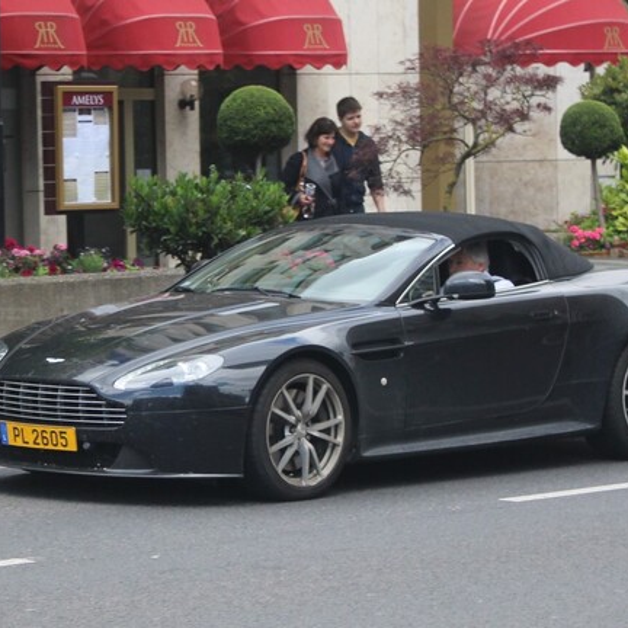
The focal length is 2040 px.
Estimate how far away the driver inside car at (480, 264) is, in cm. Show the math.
Opposite edges: (449, 263), (514, 285)
Real size ≈ 37.9 cm
Size in pixels = √((514 - 449)² + (285 - 263)²) = 69 px
Distance from the camera = focal length · real size / size in pixels = 2040 · 37.9 / 69 = 1120.5 cm
